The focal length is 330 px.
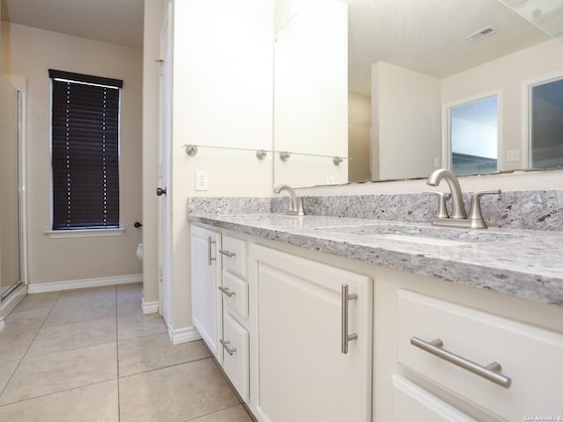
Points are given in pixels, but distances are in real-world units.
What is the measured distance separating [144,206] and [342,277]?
2262mm

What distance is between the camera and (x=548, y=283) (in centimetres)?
35

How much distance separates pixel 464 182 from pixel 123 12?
3118mm

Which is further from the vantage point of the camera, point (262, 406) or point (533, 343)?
point (262, 406)

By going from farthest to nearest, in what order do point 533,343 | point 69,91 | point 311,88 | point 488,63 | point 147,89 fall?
point 69,91 → point 147,89 → point 311,88 → point 488,63 → point 533,343

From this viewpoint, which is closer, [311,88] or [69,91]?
[311,88]

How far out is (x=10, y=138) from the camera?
2.76 metres

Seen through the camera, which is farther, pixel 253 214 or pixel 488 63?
pixel 253 214

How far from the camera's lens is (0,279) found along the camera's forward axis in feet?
7.75

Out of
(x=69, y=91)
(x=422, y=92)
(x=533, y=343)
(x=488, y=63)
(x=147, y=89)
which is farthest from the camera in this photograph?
(x=69, y=91)

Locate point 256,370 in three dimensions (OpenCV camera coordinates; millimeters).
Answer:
(-82, 526, 1088)

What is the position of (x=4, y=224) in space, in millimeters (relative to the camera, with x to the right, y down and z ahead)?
(-2138, 104, 2627)

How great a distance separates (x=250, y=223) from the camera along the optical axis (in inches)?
48.0

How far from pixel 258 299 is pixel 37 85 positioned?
133 inches

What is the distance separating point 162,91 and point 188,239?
1.17 metres

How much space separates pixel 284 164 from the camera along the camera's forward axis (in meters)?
2.15

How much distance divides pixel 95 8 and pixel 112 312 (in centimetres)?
252

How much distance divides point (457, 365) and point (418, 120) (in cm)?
106

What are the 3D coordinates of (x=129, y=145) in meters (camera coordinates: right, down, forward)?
(-1.60, -0.70, 3.54)

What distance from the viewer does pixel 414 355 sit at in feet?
1.74

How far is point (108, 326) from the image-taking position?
7.54 ft

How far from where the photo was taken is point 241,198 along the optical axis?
2080mm

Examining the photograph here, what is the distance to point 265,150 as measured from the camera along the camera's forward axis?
7.06 feet
